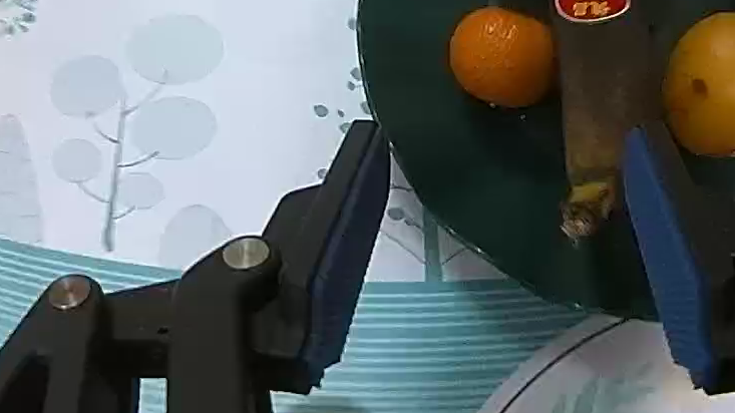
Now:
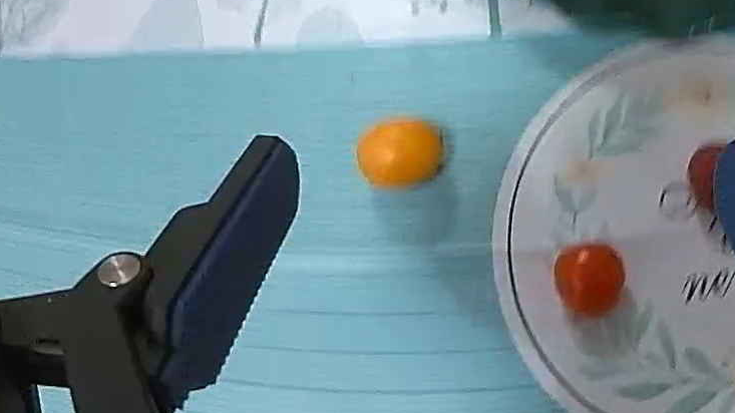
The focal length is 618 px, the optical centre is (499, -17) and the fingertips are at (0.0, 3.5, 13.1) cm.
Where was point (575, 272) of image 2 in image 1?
out of view
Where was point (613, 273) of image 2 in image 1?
out of view
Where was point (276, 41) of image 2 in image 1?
[132, 251]
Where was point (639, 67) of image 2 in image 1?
[626, 336]
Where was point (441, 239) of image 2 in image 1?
out of view
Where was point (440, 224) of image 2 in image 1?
out of view
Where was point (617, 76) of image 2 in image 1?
[594, 349]
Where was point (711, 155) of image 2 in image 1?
out of view
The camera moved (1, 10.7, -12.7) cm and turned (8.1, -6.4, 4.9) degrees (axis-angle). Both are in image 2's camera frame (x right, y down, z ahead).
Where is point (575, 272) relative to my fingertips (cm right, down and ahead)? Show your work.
Match in image 1: out of view, so can't triangulate
Depth by eye ≈ 21.3 cm
Right of the camera ≈ 2.9 cm
Down from the camera ≈ 10.9 cm
From the fingertips = (right, down, depth) - fingertips = (2.9, 10.9, 21.3) - (0.0, 3.5, 13.1) = (2.9, 7.4, 8.2) cm
Would closing now pinch that exact spot? no
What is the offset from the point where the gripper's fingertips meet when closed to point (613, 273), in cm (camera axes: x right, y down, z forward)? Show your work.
Match in image 1: out of view, so can't triangulate
Depth by eye ≈ 21.3 cm
Right of the camera ≈ 4.3 cm
Down from the camera ≈ 11.0 cm
From the fingertips = (right, down, depth) - fingertips = (4.3, 11.0, 21.3) - (0.0, 3.5, 13.1) = (4.3, 7.5, 8.2) cm
Would closing now pinch that exact spot? no
